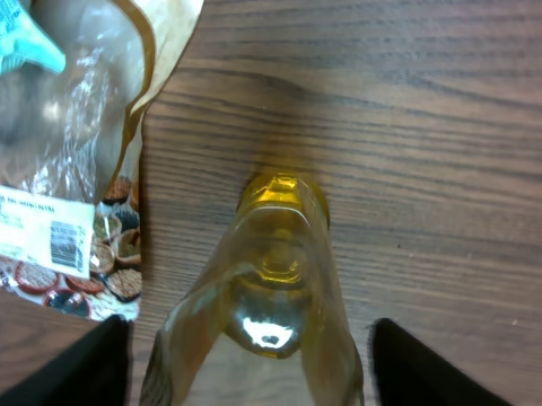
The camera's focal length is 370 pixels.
Where along the depth axis is pixel column 51, row 273, counting from the camera? (in inches) No need to be exact.
Answer:
about 7 inches
Let me know the depth of pixel column 90, row 51. (in inches) No need to be exact.
Answer:
about 6 inches
I want to know how far pixel column 119, row 117 is from the camera. (in inches) No need to be exact.
Answer:
about 6 inches
